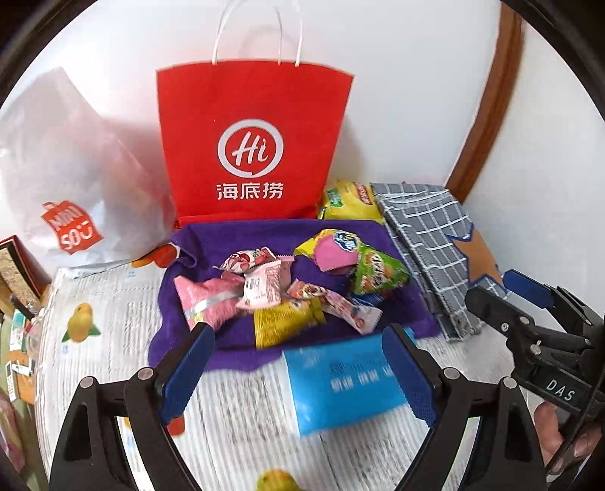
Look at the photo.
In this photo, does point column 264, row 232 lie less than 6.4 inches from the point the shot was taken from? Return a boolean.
false
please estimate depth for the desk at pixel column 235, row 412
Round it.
8 inches
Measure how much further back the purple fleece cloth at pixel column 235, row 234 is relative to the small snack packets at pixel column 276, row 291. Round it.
4 inches
